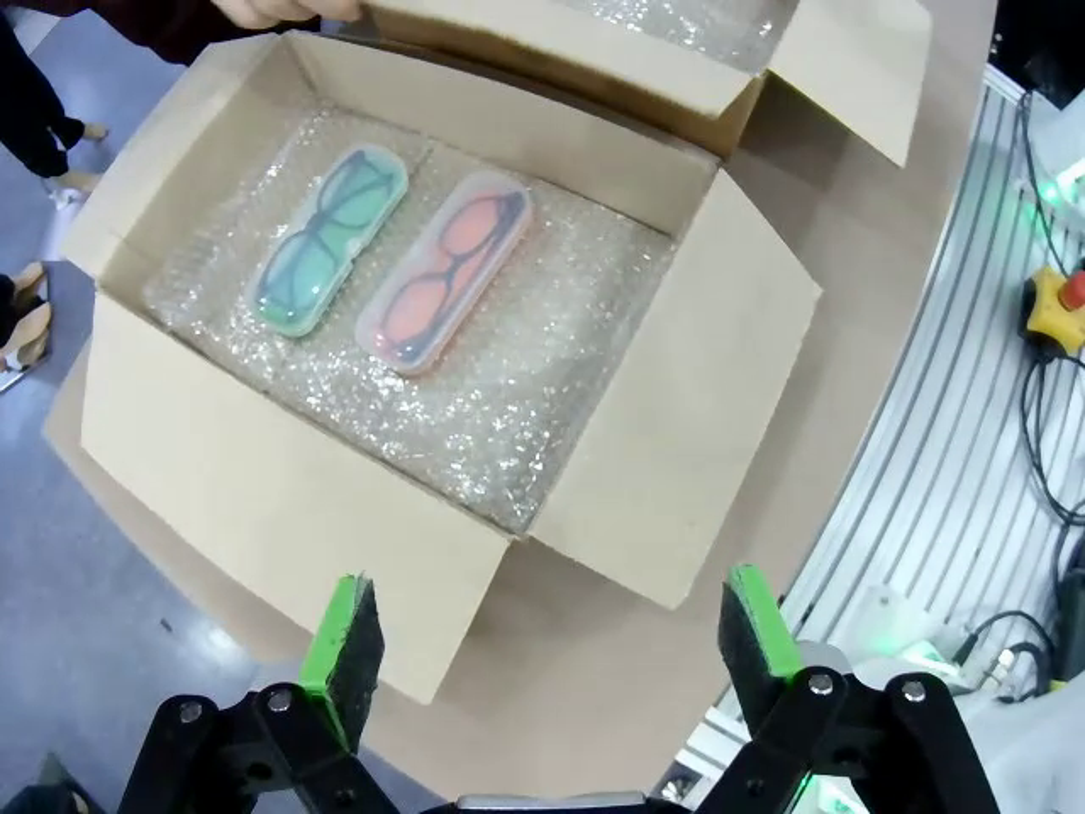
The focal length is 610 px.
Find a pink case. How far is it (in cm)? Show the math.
Pixel: (450, 270)
Endpoints: (382, 360), (510, 176)
Span in pixels = √((510 - 382)² + (360 - 176)²) = 224 px
Physical span ≈ 16.8 cm
Depth = focal length × physical span / span in pixels = 610 × 16.8 / 224 = 45.8 cm
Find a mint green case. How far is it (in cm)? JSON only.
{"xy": [331, 238], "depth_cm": 41.9}
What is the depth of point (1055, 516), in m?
0.54
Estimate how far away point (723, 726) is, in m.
0.49
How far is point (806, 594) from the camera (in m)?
0.54
